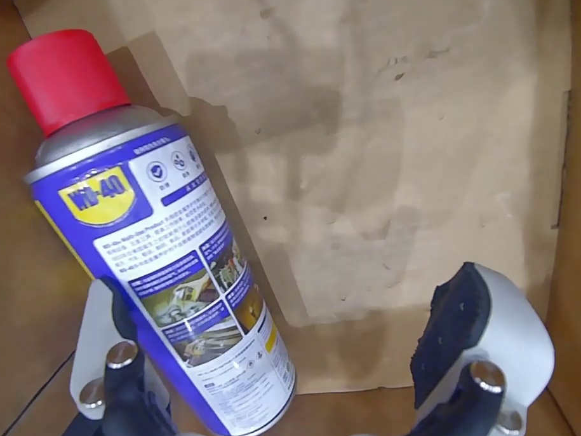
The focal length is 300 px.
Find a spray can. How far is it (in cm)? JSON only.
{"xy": [118, 178], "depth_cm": 9.8}
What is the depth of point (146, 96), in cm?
13.7
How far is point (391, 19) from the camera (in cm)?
11.0
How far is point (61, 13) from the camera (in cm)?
12.2
